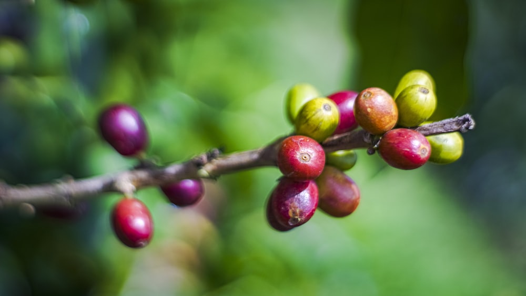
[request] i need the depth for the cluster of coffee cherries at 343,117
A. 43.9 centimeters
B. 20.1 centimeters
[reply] B
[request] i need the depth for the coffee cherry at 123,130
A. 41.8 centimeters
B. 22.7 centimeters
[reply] B
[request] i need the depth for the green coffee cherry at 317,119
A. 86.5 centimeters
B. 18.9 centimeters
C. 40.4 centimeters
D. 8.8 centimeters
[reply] B
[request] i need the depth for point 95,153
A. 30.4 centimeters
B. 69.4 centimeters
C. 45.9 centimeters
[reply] A
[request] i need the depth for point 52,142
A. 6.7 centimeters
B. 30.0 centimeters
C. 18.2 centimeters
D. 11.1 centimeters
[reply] B
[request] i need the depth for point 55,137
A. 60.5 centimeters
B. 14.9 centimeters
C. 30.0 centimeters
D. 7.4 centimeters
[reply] C
